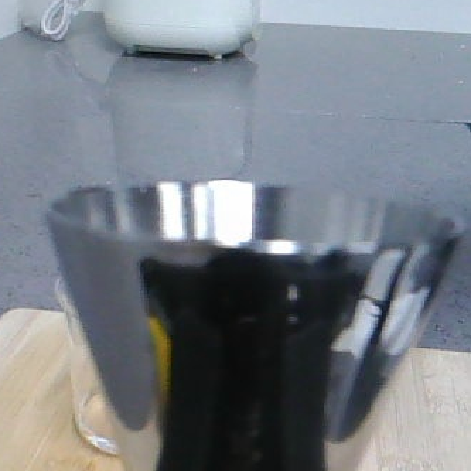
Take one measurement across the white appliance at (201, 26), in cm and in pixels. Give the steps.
Real span: about 21.1 cm
Edge pixels: (106, 26), (258, 26)
Span in the image = 258 - 106 = 152 px
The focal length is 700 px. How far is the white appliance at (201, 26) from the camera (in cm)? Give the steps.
Distance = focal length * real span / span in the image = 700 * 21.1 / 152 = 97.2 cm
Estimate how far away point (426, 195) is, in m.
0.553
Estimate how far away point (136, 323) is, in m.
0.064
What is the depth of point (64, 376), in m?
0.299
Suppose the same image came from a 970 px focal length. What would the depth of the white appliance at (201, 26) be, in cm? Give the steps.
Distance = focal length * real span / span in the image = 970 * 21.1 / 152 = 134.7 cm
